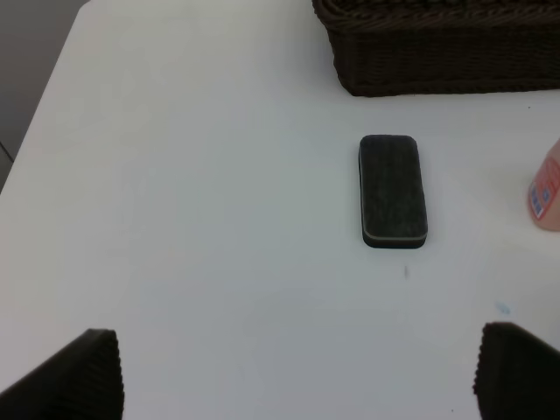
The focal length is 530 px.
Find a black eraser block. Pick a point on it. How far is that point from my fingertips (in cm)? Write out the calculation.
Where the fingertips would meet: at (299, 343), depth ~ 12.4 cm
Black eraser block: at (393, 192), depth ~ 43.7 cm
Ahead = object depth - fingertip depth = 43.7 - 12.4 = 31.3 cm
Right of the fingertips ~ 8.6 cm
Down from the fingertips ~ -4.8 cm
Total distance = sqrt(ahead**2 + right**2 + down**2) = sqrt(31.3**2 + 8.6**2 + (-4.8)**2) = 32.8 cm
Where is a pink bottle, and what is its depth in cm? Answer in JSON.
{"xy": [547, 187], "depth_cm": 40.8}
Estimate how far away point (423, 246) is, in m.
0.425
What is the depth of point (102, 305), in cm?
40.4
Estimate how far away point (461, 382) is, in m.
0.363
